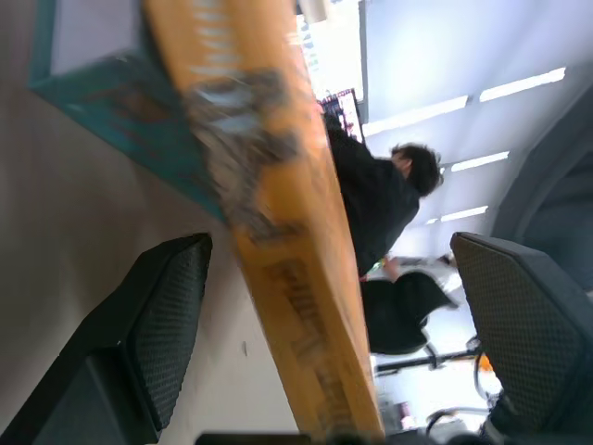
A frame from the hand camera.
Would you say point (x=15, y=145) or point (x=133, y=216) is farther from the camera?
Point (x=133, y=216)
So how far is point (x=15, y=145) from point (x=225, y=48)?
6 centimeters
Tell me if point (x=134, y=409) is farther away than point (x=307, y=384). (yes/no)
No
Say whether point (x=225, y=48) is located less than 15 centimeters from the camera that shot this. (yes/no)
Yes
